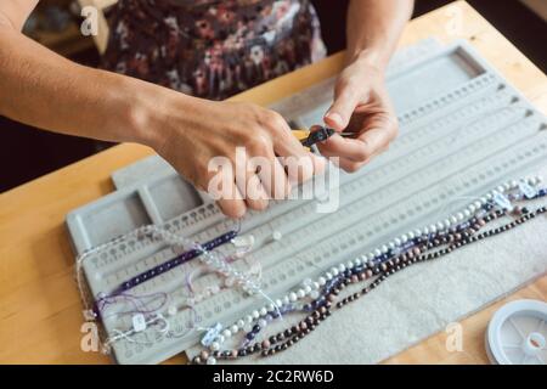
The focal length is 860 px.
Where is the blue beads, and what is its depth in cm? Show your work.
Position in the image: (176, 261)
Opposite edges: (117, 289), (236, 232)
Apparent span = sqrt((236 - 117)**2 + (289 - 232)**2) = 132 px
Actual span ~ 12.0 cm
Distance from the camera = focal length * actual span / apparent span = 860 * 12.0 / 132 = 78.2 cm
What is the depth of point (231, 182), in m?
0.71
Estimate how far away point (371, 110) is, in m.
0.81
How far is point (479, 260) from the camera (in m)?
0.78
